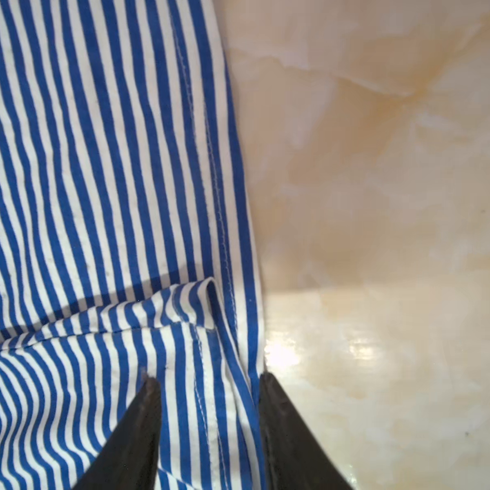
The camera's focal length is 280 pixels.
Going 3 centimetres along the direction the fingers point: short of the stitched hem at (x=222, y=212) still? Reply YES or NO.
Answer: YES.
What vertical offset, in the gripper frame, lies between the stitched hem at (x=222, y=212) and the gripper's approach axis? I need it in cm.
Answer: Up 4.5 centimetres.
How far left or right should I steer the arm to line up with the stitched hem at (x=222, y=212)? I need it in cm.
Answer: Right 0.3 centimetres.
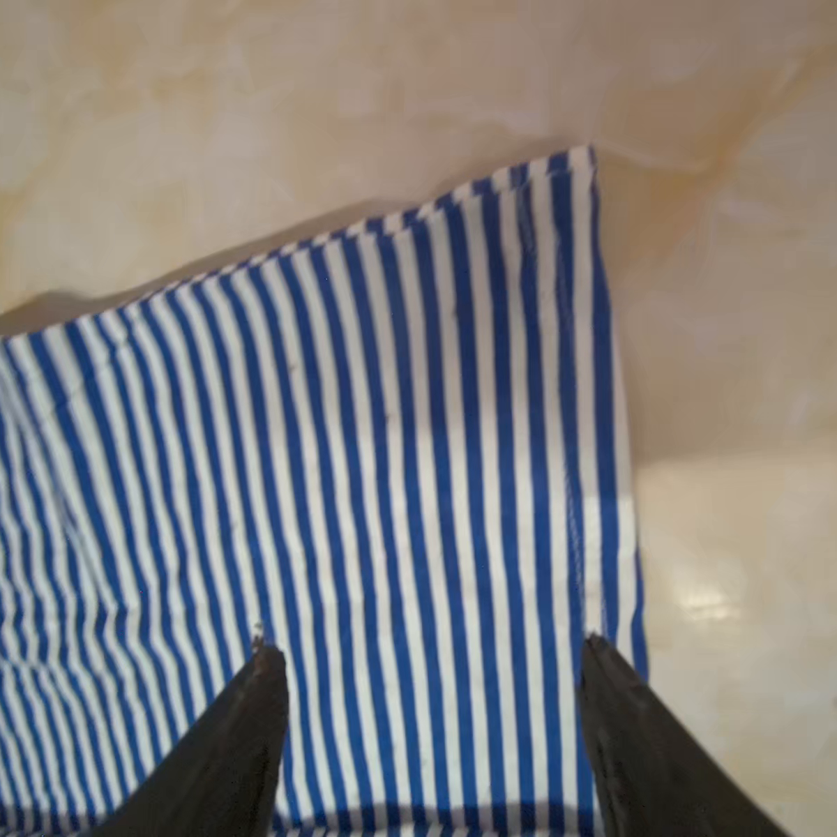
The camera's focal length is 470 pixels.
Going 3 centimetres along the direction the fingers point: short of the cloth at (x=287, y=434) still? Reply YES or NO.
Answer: YES.
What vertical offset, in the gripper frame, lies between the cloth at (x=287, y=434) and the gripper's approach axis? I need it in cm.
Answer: Up 1.7 centimetres.
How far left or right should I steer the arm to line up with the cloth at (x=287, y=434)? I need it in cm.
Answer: Left 4.7 centimetres.
